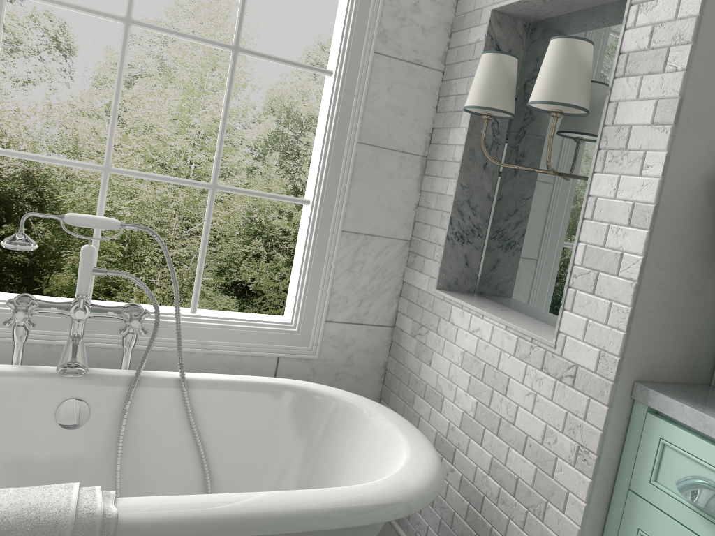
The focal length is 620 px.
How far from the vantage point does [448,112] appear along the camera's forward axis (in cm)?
253

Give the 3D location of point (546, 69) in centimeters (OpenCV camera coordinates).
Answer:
(56, -51, 183)

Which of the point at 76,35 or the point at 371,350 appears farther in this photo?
the point at 76,35

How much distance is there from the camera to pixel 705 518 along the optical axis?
1.41 m

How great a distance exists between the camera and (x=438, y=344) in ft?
7.80

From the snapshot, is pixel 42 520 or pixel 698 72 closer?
pixel 42 520

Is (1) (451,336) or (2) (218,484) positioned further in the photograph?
(1) (451,336)

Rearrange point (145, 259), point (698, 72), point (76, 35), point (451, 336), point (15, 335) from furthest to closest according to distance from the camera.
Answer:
1. point (145, 259)
2. point (76, 35)
3. point (451, 336)
4. point (15, 335)
5. point (698, 72)

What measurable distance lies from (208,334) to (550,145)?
1434 mm

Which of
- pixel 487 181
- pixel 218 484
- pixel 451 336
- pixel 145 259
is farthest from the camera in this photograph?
pixel 145 259

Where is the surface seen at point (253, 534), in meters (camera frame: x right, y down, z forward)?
(-0.23, 0.65, 1.38)

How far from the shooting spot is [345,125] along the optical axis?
2479mm

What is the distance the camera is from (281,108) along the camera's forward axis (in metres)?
7.52

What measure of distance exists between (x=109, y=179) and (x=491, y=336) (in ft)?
19.3

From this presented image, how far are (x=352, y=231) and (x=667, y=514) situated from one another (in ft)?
4.90

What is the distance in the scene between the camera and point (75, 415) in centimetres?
197

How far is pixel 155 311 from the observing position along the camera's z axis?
2117 mm

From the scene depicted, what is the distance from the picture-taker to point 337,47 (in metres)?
2.45

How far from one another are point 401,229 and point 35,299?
1416mm

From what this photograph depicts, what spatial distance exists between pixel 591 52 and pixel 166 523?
167 centimetres

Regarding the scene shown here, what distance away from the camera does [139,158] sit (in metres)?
6.99

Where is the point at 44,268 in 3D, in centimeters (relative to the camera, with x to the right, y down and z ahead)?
(-344, 29, 679)

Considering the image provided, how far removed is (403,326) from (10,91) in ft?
18.6
